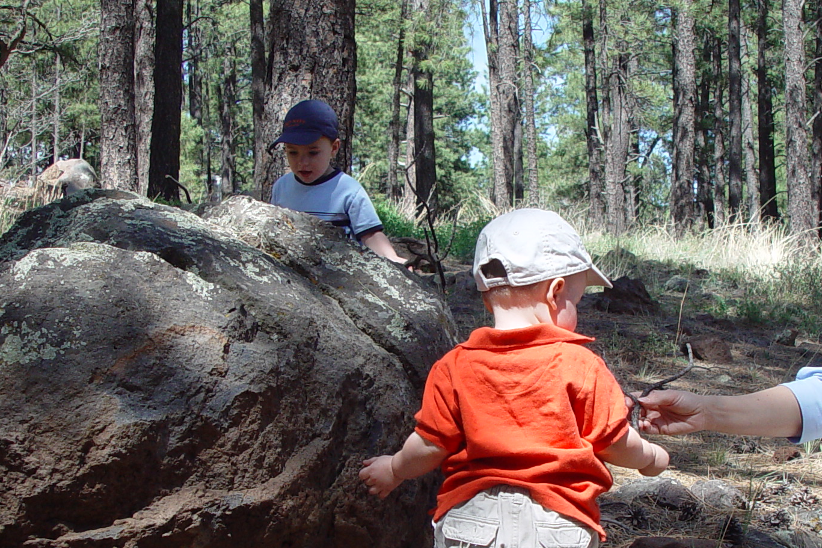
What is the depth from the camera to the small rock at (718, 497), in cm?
458.6
